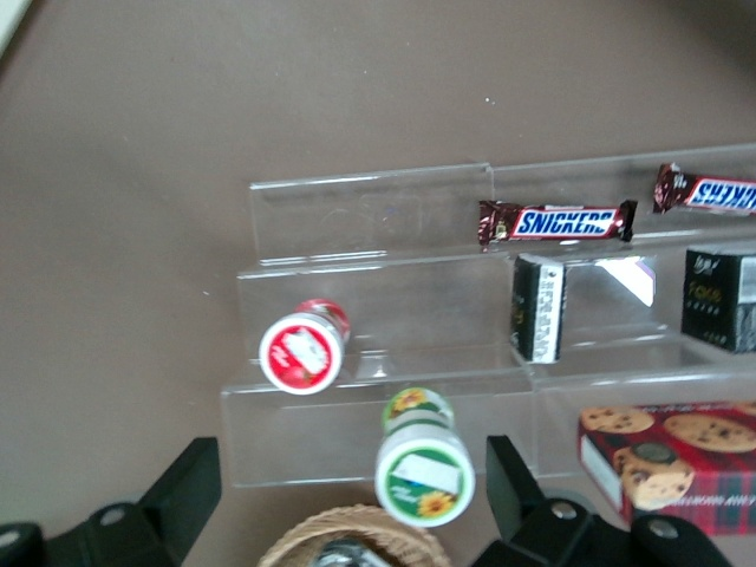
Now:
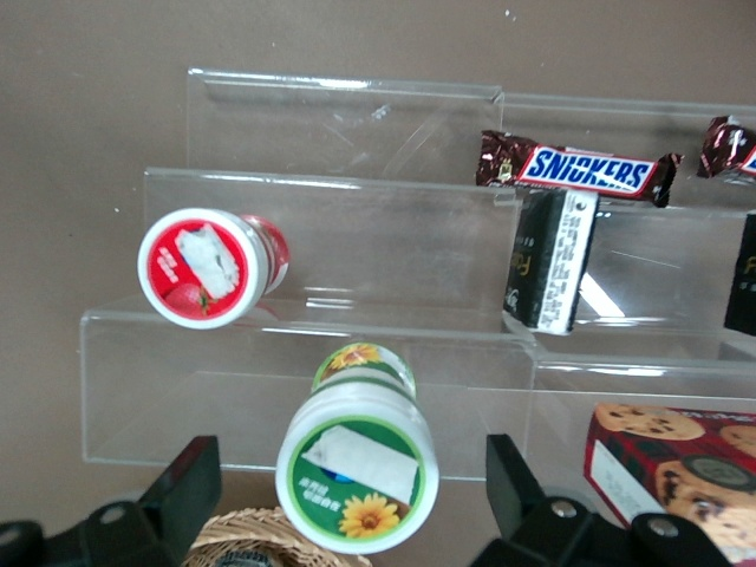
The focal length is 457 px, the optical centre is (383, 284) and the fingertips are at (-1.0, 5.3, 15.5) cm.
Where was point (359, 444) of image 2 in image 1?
[423, 463]
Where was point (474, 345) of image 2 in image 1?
[489, 379]
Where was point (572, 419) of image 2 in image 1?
[567, 421]
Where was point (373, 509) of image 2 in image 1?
[437, 499]
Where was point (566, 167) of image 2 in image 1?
[547, 222]
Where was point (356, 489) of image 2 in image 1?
[424, 489]
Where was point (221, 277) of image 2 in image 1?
[316, 359]
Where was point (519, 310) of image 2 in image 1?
[519, 347]
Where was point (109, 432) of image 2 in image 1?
[248, 466]
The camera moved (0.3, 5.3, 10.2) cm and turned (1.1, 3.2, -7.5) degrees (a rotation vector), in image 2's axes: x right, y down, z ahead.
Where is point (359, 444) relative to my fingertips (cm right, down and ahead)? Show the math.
Match in image 1: (423, 463)
Lens distortion: small
Without the rotation = (423, 463) rotated by (-1.1, -3.2, 7.5) degrees = (373, 475)
Disparity in y = 475 - 444 = 31 px
Pixels from centre = 475 - 284 = 191 px
Depth = (focal length * move down - pixels from centre * move ahead) / disparity = (457 * 5.3 - 191 * 10.2) / 31 = (2422.1 - 1948.2) / 31 = 473.9 / 31 = 15.3 cm
Right of the camera = (x - centre x) * depth / focal length = (359 - 383) * 15.3 / 457 = -0.8 cm
Down from the camera = (y - centre y) * depth / focal length = (444 - 284) * 15.3 / 457 = 5.4 cm
From the fingertips = (right, down, depth) - fingertips = (-0.8, 5.4, 15.3) - (-1.0, 5.3, 15.5) = (0.2, 0.1, -0.2) cm
Is that point where the fingertips would close? yes
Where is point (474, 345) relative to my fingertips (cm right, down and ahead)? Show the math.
Match in image 1: (489, 379)
Lens distortion: small
Without the rotation = (489, 379) rotated by (-1.1, -3.2, 7.5) degrees = (449, 398)
Disparity in y = 398 - 345 = 53 px
Pixels from centre = 398 - 284 = 114 px
Depth = (focal length * move down - pixels from centre * move ahead) / disparity = (457 * 5.3 - 114 * 10.2) / 53 = (2422.1 - 1162.8) / 53 = 1259.3 / 53 = 23.8 cm
Right of the camera = (x - centre x) * depth / focal length = (474 - 383) * 23.8 / 457 = 4.7 cm
Down from the camera = (y - centre y) * depth / focal length = (345 - 284) * 23.8 / 457 = 3.2 cm
From the fingertips = (right, down, depth) - fingertips = (4.7, 3.2, 23.8) - (-1.0, 5.3, 15.5) = (5.7, -2.1, 8.3) cm
Is that point where the fingertips would close? no
